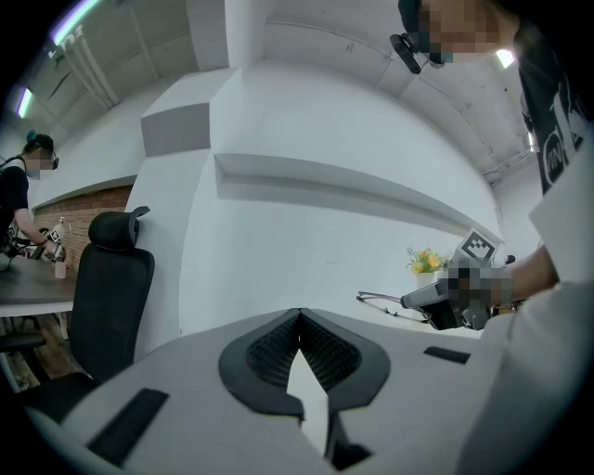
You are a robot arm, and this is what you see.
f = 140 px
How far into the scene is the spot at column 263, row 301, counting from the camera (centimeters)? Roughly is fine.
Close to 60cm.
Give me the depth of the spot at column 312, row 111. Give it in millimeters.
It's roughly 670mm from the lens.
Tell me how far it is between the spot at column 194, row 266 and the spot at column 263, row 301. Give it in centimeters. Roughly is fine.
Best guess: 33cm.
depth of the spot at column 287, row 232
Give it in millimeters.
681mm.
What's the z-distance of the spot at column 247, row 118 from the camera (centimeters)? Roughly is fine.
Around 59cm.
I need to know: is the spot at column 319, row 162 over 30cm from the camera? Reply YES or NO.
YES
